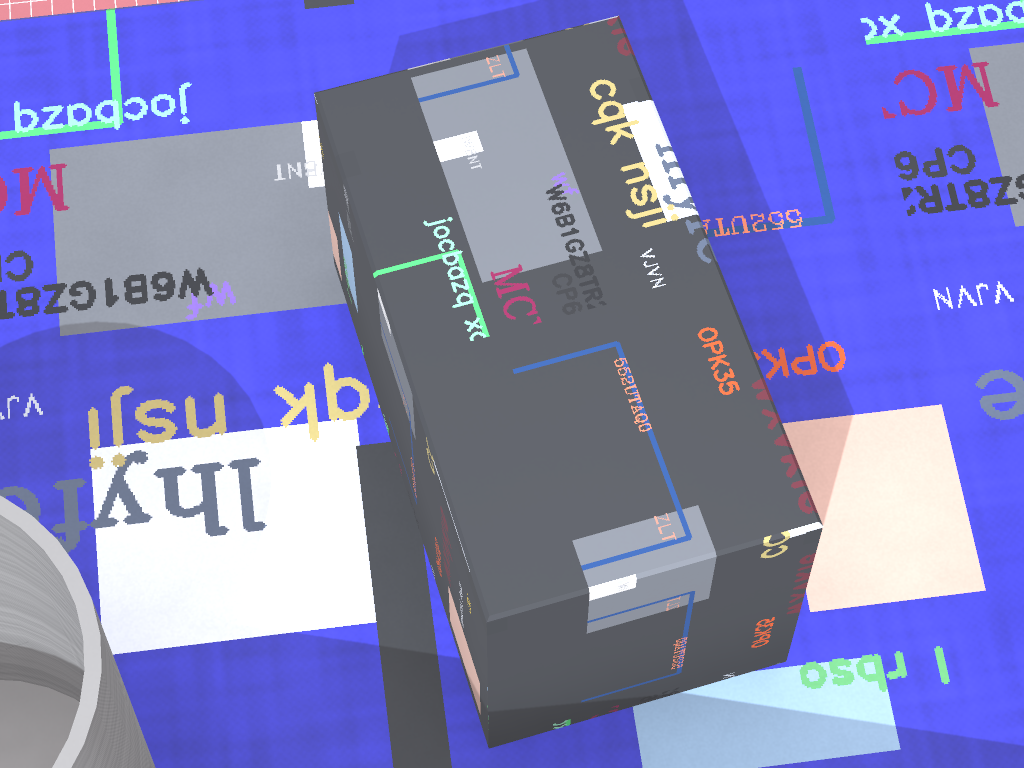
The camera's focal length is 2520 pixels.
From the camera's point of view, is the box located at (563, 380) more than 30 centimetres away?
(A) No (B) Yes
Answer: (B)
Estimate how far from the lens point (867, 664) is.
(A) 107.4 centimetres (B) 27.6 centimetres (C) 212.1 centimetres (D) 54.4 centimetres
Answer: (D)
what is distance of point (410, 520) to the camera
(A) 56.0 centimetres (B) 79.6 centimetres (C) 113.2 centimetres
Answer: (A)
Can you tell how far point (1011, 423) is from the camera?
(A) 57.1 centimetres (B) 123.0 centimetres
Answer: (A)
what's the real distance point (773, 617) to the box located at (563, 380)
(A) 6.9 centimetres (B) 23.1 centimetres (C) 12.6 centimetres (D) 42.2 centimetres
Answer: (A)
